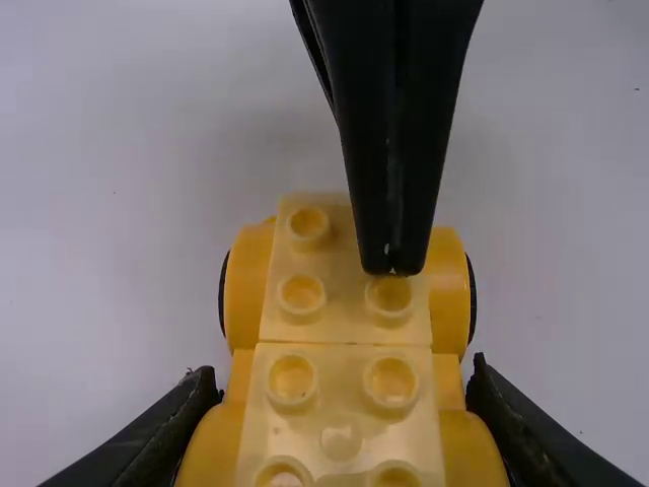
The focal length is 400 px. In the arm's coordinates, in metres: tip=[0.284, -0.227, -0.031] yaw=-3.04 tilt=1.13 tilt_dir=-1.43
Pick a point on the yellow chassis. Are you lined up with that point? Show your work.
Yellow chassis: pixel (345, 358)
Spot straight below the gripper: (335, 391)
Error right in the image ≈ 0.005 m
Error up in the image ≈ -0.004 m
Image right, in the arm's axes = (cos(yaw), sin(yaw)) = (cos(-3.04), sin(-3.04)) = (-0.995, -0.101)
Image up, in the arm's axes = (-sin(yaw), cos(yaw)) = (0.101, -0.995)
Move = error right × image right + error up × image up = 0.005 × (-0.995, -0.101) + (-0.004) × (0.101, -0.995) = (-0.005, 0.003) m
Goal = tip + move = (0.284, -0.227) + (-0.005, 0.003) = (0.279, -0.224) m
Length of the move = √((-0.005)² + 0.003²) = 0.006 m
Lined up (within 0.02 m)? 0.006 < 0.02, so yes
